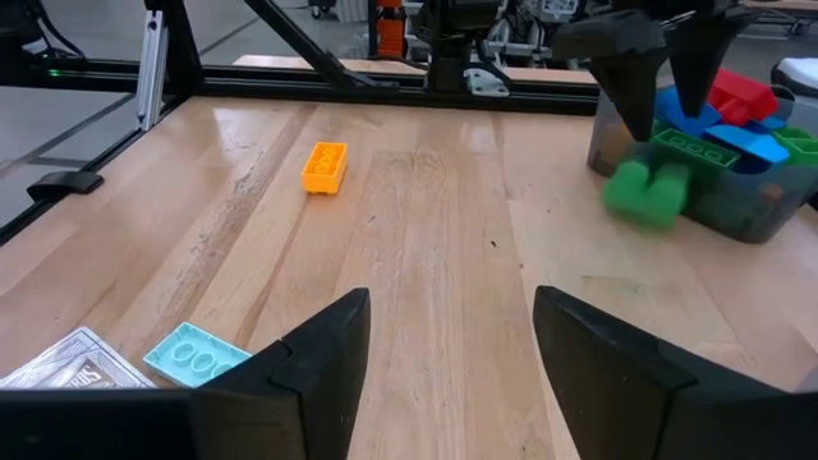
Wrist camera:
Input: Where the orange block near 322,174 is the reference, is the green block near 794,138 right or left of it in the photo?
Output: right
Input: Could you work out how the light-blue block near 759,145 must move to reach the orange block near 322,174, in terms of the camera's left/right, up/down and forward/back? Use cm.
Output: 38.2 to the left, 2.1 down, 3.4 forward
